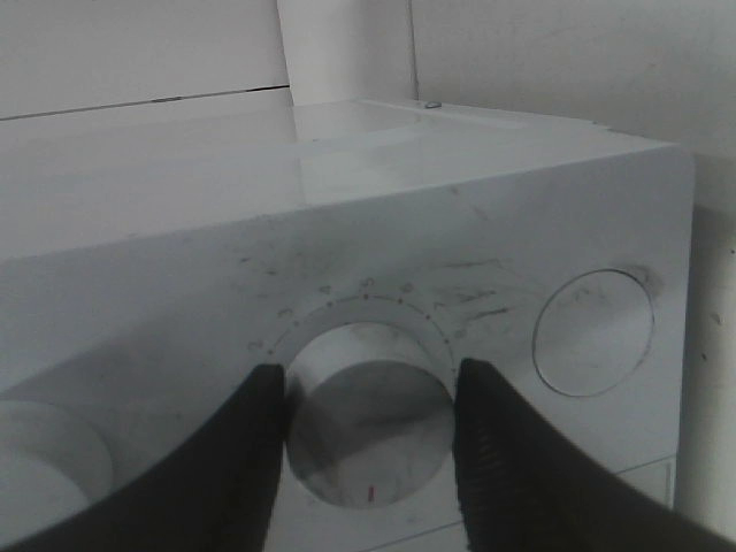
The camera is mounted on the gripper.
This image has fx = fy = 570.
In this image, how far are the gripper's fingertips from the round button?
7 centimetres
